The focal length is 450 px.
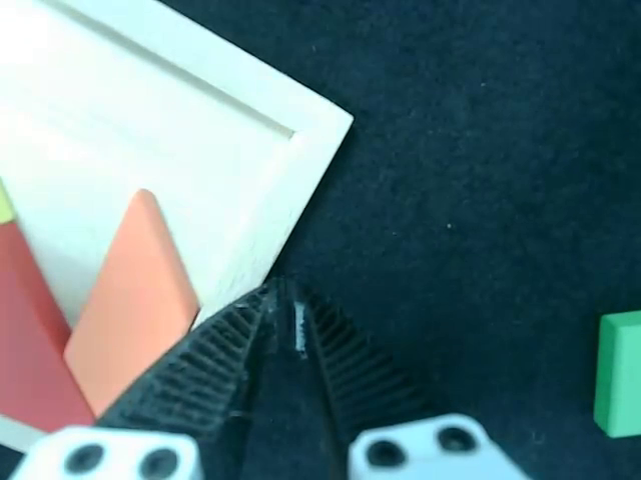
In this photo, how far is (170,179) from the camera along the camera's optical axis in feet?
0.369

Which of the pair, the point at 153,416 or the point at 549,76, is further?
the point at 549,76

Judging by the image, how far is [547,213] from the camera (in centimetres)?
11.7

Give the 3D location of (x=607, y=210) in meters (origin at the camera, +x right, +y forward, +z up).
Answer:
(0.075, 0.117, 0.006)

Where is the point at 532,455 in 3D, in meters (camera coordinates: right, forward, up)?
(0.065, 0.137, -0.067)

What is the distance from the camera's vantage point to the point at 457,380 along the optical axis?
129 mm

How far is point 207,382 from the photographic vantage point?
0.089 m

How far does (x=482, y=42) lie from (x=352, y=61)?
1.19 inches

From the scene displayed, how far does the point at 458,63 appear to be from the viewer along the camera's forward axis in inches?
4.21

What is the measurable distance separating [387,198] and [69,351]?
0.092 meters

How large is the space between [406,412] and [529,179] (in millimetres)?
67

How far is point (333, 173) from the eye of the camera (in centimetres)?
11.3

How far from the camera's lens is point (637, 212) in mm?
117

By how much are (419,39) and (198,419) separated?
9.3cm

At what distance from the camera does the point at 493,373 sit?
12.9 centimetres

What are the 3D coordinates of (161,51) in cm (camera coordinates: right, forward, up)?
(-3.5, 10.3, 4.1)

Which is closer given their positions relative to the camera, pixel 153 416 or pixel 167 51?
pixel 153 416

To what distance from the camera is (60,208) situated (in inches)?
4.51

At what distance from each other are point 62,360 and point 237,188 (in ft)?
0.215

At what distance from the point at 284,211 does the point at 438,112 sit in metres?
0.044

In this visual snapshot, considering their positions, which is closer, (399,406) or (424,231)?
(399,406)
